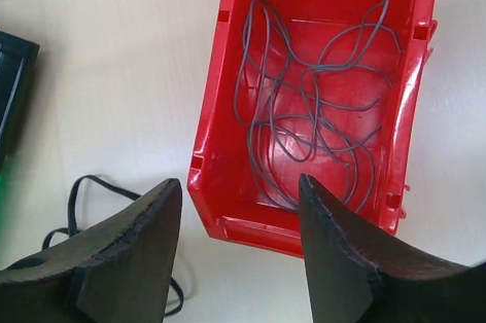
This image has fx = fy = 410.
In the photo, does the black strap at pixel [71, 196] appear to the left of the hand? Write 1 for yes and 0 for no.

1

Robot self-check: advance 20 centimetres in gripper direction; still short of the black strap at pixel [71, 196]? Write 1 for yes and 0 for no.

0

